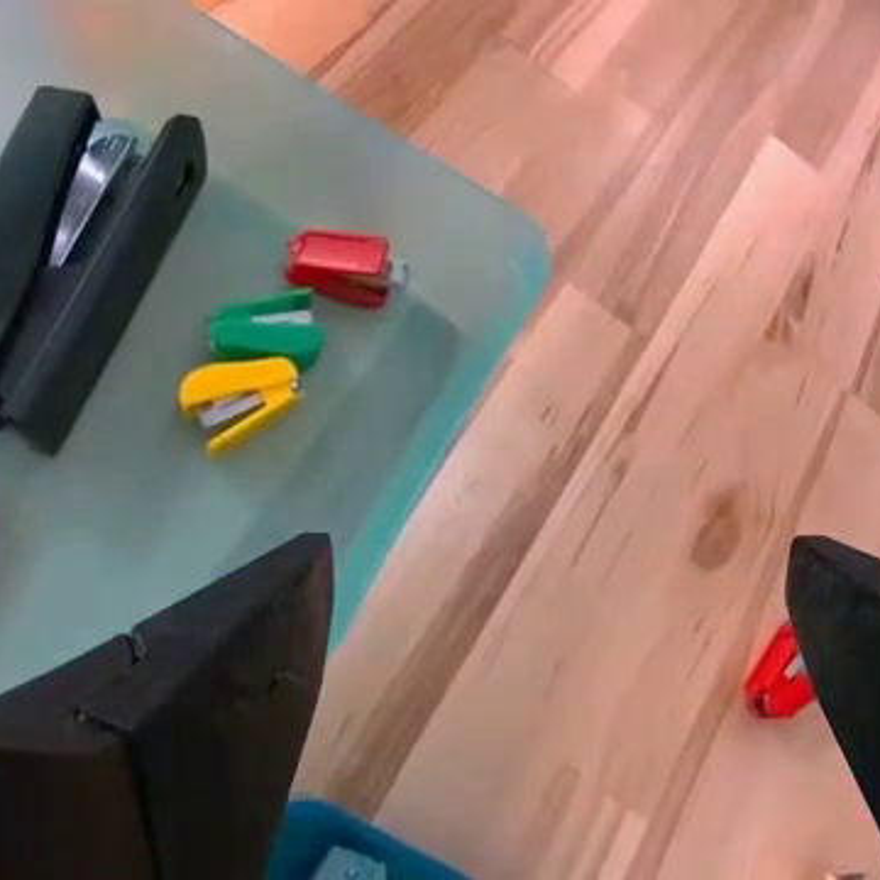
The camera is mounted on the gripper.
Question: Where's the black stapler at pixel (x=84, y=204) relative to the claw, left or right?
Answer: Left.

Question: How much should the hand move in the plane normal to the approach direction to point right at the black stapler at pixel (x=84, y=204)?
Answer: 146 mm to the left, then 42 mm up.

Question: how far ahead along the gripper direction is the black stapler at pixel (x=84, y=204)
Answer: 177 mm.

